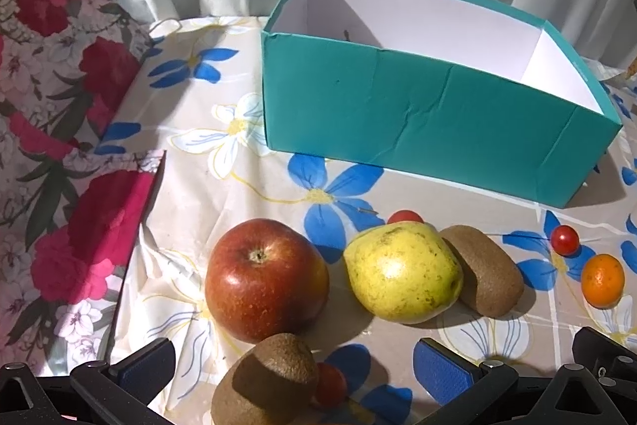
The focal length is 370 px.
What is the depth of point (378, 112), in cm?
25.1
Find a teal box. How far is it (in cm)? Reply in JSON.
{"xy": [395, 71], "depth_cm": 21.9}
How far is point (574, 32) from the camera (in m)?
0.415
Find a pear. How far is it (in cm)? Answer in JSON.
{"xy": [406, 275], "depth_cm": 18.8}
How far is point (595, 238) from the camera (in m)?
0.264
